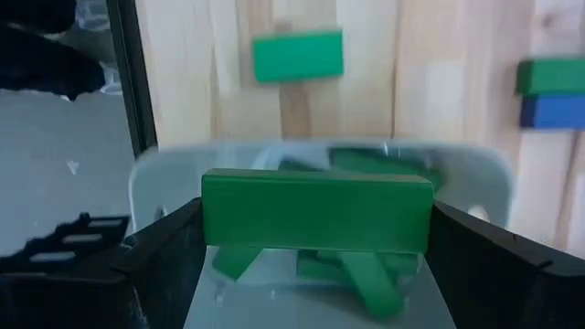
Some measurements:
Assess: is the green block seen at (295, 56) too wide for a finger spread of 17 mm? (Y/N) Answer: Y
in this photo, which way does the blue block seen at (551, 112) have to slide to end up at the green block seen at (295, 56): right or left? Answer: left
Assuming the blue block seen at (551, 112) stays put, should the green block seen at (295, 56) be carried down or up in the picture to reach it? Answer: down
